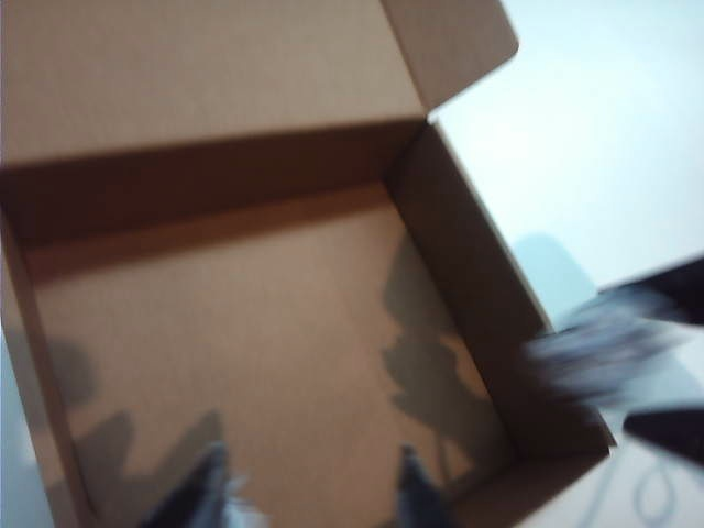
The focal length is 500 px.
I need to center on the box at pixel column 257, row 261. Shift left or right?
left
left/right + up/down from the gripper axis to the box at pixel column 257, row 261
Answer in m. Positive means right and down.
-0.046, 0.044
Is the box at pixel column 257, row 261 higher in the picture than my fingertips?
yes
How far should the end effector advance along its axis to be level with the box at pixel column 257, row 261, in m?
0.162
